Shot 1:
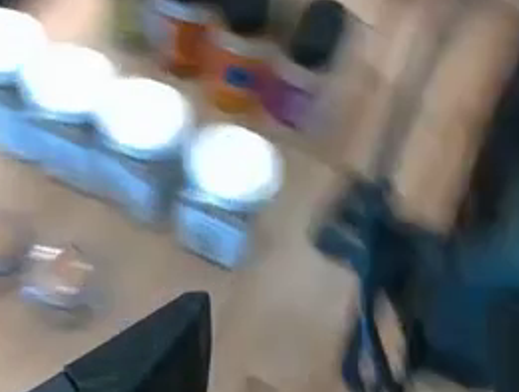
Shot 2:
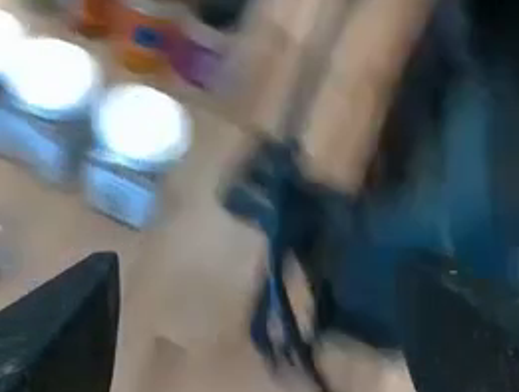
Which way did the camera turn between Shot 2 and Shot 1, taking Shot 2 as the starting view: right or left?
left

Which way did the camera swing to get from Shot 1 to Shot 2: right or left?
right

